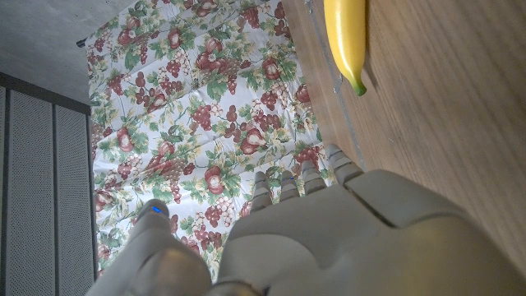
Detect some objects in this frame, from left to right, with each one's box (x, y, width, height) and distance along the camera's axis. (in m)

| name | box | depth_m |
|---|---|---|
| gray perforated panel | [55, 106, 39, 190] | 1.150 |
| floral fruit-print cloth | [86, 0, 248, 279] | 0.692 |
| yellow banana | [324, 0, 43, 95] | 0.186 |

